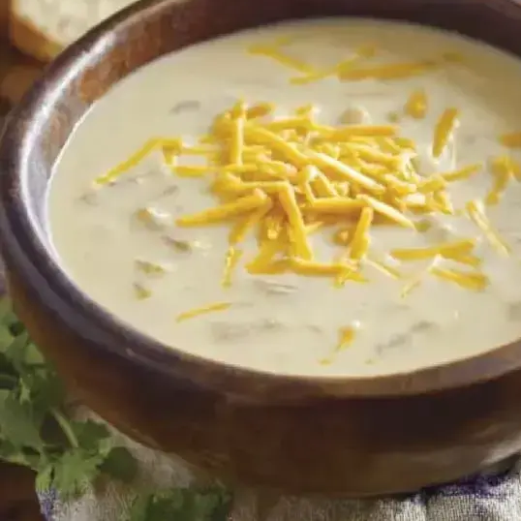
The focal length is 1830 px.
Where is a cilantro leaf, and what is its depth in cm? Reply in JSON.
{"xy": [182, 505], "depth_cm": 40.7}
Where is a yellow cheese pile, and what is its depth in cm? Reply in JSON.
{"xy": [332, 183], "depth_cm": 42.6}
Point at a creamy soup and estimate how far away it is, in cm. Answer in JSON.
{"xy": [335, 198], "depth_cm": 42.0}
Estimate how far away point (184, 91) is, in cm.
46.7
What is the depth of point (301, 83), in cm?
47.1
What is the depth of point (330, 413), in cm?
36.4
